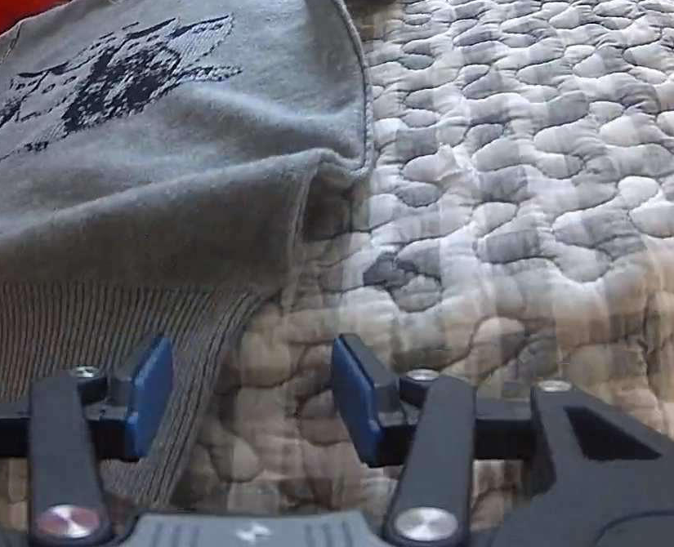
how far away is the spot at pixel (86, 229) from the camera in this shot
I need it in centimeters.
20.3 cm
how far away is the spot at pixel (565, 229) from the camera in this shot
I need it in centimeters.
17.8 cm
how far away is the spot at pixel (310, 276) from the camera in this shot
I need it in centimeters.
19.9 cm
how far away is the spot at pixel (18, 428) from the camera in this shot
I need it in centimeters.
8.4 cm
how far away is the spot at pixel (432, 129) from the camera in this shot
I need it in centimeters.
23.4 cm
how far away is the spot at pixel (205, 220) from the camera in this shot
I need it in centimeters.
19.9 cm
